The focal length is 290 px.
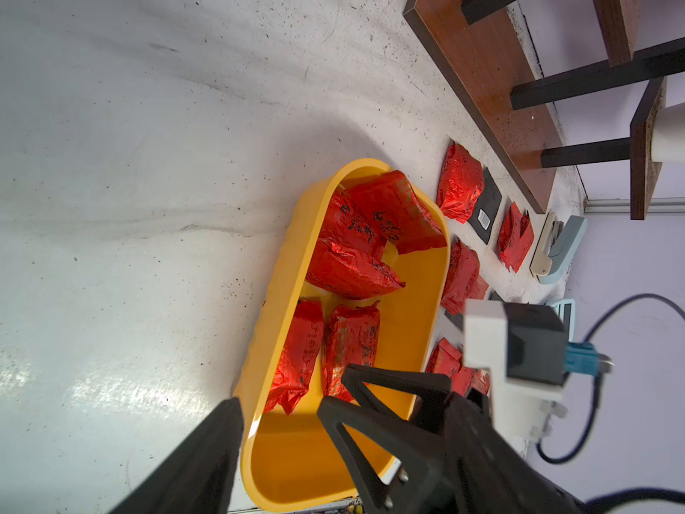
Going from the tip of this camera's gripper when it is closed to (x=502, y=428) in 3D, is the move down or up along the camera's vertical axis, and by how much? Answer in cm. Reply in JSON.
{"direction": "down", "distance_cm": 4.5}

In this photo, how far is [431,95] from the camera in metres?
0.35

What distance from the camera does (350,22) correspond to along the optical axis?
26.8 cm

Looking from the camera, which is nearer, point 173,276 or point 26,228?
point 26,228

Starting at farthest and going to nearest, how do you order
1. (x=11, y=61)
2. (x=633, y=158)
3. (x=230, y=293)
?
(x=633, y=158) → (x=230, y=293) → (x=11, y=61)

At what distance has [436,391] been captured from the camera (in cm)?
20.6

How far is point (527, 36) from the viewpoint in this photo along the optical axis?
0.48 m

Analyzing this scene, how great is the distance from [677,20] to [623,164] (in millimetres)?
341

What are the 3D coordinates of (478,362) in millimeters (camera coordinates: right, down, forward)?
(73, 53, 155)

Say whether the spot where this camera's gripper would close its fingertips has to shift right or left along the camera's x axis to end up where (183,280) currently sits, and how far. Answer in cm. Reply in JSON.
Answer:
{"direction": "left", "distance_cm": 11.4}

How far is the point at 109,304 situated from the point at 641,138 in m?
0.60

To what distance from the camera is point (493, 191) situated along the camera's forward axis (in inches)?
18.14

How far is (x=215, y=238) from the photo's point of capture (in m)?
0.22

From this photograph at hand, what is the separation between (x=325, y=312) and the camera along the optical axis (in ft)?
0.91

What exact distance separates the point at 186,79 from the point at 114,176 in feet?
0.25

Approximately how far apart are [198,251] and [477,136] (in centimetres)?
40.4

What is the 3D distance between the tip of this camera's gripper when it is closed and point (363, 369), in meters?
0.13

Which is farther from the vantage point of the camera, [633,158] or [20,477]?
[633,158]

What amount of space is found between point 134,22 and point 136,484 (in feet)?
0.92

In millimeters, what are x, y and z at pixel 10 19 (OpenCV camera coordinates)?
(-167, -112, 147)

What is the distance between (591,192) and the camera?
781 millimetres

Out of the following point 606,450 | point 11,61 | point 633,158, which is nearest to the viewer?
point 11,61

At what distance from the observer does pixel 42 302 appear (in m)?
0.17

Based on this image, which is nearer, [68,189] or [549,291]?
[68,189]

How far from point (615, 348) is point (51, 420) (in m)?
0.98

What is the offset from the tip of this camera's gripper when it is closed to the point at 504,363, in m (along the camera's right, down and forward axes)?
(0.083, 0.003, 0.055)

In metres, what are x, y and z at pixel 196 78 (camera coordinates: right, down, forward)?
(-0.100, -0.115, 0.198)
